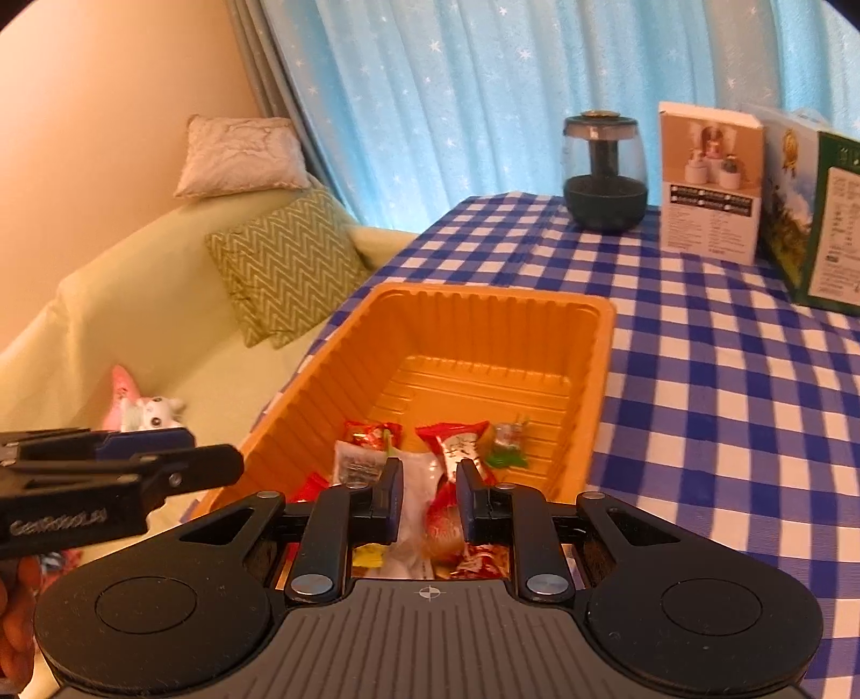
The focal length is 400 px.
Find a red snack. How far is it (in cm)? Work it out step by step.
Position in the image: (368, 435)
Edges: (344, 435), (401, 437)
Apparent size = sqrt((401 - 344)^2 + (437 - 435)^2) = 57 px
True size ≈ 4.6 cm
Depth = focal length * true size / apparent size = 400 * 4.6 / 57 = 32.3 cm
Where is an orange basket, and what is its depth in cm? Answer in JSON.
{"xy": [422, 352], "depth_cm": 38.0}
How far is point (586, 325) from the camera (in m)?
0.291
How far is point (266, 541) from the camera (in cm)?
7.3
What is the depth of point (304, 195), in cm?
117.8
